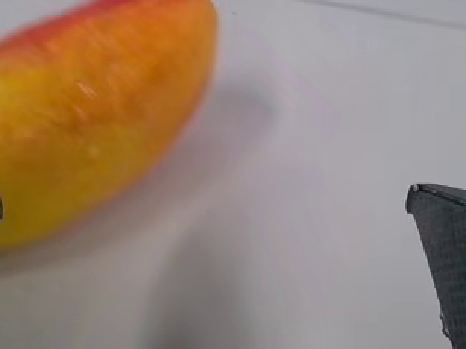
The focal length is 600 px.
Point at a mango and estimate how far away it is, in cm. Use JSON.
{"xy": [61, 113], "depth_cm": 14.1}
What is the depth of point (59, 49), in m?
0.146
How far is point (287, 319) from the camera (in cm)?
14.9
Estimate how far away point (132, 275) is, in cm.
15.5
